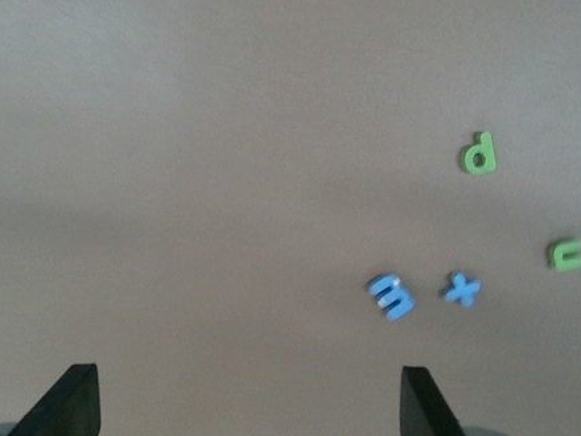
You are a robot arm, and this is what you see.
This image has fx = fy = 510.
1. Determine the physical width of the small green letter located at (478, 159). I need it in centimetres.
2.7
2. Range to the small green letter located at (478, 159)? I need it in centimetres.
42.0
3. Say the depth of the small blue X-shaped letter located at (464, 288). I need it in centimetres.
43.2
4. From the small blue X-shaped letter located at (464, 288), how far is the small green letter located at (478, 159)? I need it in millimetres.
109
